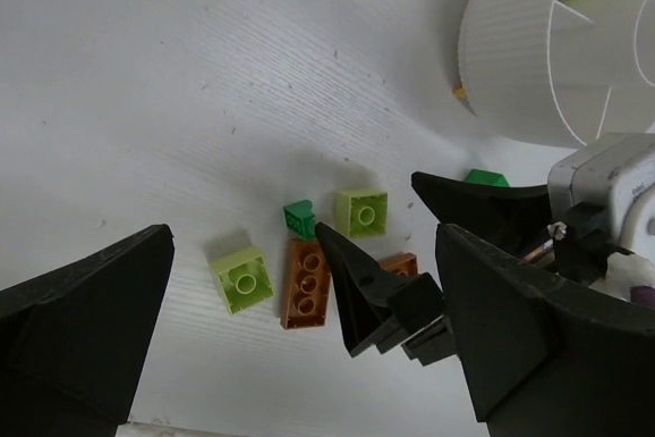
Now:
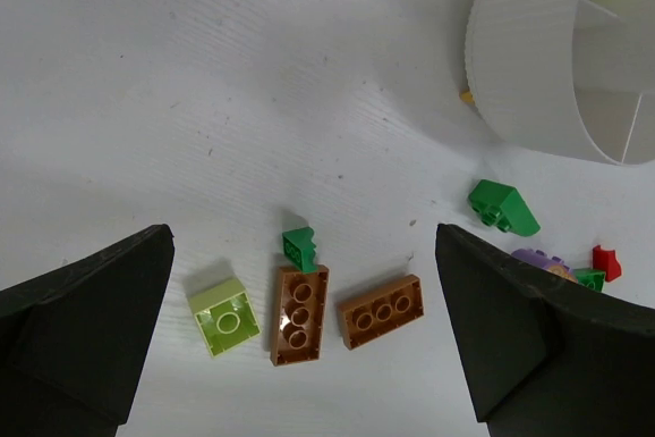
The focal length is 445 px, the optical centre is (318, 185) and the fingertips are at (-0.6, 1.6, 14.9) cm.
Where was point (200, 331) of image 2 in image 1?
[221, 290]
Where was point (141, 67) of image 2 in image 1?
[177, 52]
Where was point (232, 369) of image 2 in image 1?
[248, 329]
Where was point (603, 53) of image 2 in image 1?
[577, 52]
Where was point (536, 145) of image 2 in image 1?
[521, 133]
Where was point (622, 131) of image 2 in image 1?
[595, 120]
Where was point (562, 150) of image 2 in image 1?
[543, 136]
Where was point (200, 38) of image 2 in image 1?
[228, 29]
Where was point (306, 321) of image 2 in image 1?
[314, 289]
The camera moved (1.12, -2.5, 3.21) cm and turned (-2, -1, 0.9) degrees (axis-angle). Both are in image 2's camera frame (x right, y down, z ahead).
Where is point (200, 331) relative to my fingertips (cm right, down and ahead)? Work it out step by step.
In image 1: (221, 290)
Lens distortion: small
With the camera's turn undone = (221, 290) rotated by (2, 1, -0.9) degrees = (231, 275)
Shift in y = 275 - 331 = -56 px
Pixels from centre = 275 - 185 = 90 px
Depth = (focal length × move down - pixels from centre × move ahead) / shift = (445 × (-2.5) - 90 × 3.21) / (-56) = (-1112.5 - 288.9) / (-56) = -1401.4 / (-56) = 25.0 cm
Right of the camera = (x - centre x) × depth / focal length = (200 - 318) × 25.0 / 445 = -6.6 cm
Down from the camera = (y - centre y) × depth / focal length = (331 - 185) × 25.0 / 445 = 8.2 cm
Offset = (right, down, depth) - fingertips = (-6.6, 8.2, 25.0) - (-0.6, 1.6, 14.9) = (-6.0, 6.6, 10.1) cm
Between the fingers? no
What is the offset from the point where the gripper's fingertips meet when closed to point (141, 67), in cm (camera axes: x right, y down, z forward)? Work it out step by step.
In image 1: (177, 52)
Lens distortion: small
With the camera's turn undone = (177, 52) rotated by (2, 1, -0.9) degrees = (182, 38)
Shift in x = 182 - 141 = 41 px
Pixels from centre = 182 - 318 = -136 px
Depth = (focal length × move right - pixels from centre × move ahead) / shift = (445 × 1.12 - (-136) × 3.21) / 41 = (498.4 - (-436.56)) / 41 = 934.96 / 41 = 22.8 cm
Right of the camera = (x - centre x) × depth / focal length = (141 - 318) × 22.8 / 445 = -9.1 cm
Down from the camera = (y - centre y) × depth / focal length = (67 - 185) × 22.8 / 445 = -6.0 cm
Offset = (right, down, depth) - fingertips = (-9.1, -6.0, 22.8) - (-0.6, 1.6, 14.9) = (-8.5, -7.6, 7.9) cm
Between the fingers? no
